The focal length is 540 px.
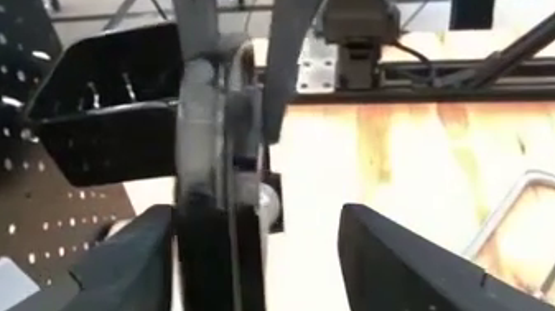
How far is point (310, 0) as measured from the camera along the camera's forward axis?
0.166 metres

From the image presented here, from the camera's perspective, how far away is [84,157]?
285 mm

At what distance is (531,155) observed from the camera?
638 millimetres

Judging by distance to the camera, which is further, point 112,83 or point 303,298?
point 303,298

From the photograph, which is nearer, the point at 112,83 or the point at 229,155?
the point at 229,155

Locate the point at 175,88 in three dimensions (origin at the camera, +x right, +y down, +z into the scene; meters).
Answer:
(-0.067, -0.044, 0.344)

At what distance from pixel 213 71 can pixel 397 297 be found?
58 millimetres

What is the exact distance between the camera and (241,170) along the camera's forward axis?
4.22 inches

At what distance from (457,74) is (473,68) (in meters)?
0.021

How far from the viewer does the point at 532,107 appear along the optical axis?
0.702 metres

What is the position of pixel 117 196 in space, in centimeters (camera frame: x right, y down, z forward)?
(-13.6, 3.5, 44.3)

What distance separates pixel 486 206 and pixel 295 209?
198mm

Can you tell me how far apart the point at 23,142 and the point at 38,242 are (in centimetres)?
6.0

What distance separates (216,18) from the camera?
164mm

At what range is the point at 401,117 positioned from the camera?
70.8cm

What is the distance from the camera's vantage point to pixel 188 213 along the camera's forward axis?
0.325 feet

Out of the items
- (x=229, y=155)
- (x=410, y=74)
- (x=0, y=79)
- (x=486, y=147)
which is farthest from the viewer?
(x=410, y=74)

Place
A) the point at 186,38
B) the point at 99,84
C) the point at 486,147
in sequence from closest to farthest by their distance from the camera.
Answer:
the point at 186,38
the point at 99,84
the point at 486,147

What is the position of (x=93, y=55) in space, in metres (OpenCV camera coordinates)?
(-0.122, -0.067, 0.340)

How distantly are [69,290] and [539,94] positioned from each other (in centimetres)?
73.6

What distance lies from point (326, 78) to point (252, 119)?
0.654m

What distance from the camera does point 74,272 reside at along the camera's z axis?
0.071m

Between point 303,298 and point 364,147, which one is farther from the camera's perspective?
point 364,147
